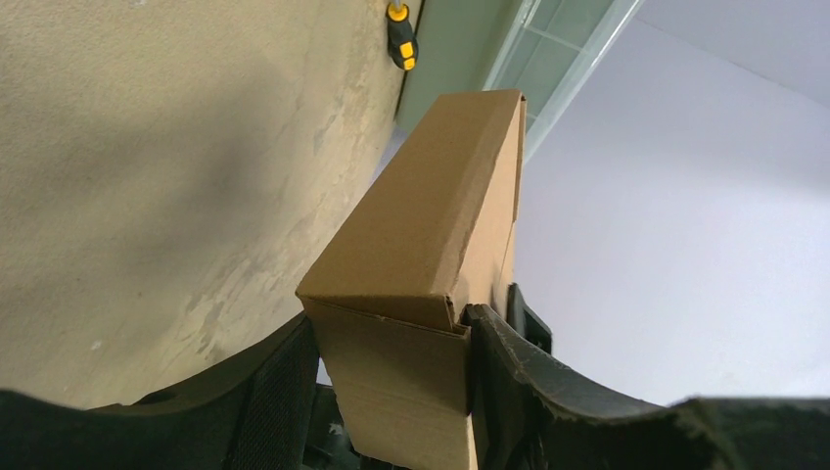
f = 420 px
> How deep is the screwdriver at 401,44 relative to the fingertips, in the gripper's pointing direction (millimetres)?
Roughly 341 millimetres
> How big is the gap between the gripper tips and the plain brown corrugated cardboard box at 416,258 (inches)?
Roughly 1.2 inches
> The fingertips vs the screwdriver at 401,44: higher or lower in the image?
Lower
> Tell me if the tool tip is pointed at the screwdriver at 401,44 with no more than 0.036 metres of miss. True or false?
False
